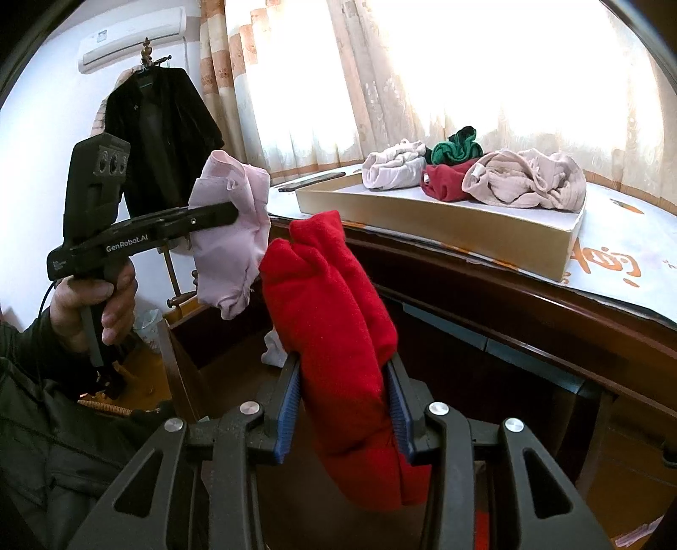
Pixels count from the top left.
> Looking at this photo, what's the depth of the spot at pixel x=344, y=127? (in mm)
Its depth is about 803 mm.
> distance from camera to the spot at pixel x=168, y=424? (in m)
0.062 m or so.
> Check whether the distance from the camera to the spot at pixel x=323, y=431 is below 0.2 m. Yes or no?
yes
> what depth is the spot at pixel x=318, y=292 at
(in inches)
Estimated at 4.3 in.
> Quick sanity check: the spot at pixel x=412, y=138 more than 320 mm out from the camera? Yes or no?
yes
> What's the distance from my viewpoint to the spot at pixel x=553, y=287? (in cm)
About 10.9 cm.
